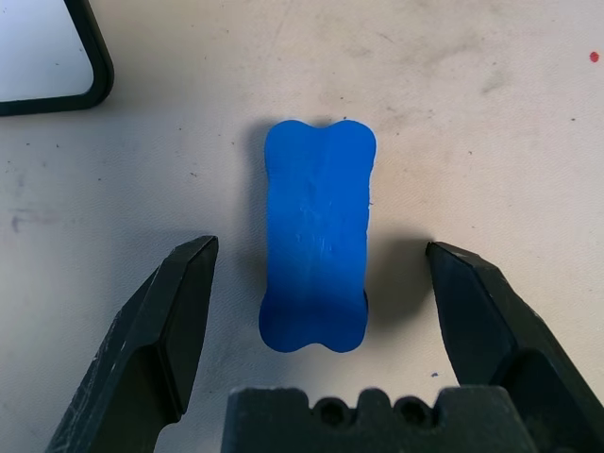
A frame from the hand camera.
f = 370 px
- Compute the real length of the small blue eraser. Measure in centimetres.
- approximately 6.1 cm
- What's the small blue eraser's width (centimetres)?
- approximately 2.8 cm
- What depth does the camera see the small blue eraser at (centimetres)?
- approximately 10.5 cm
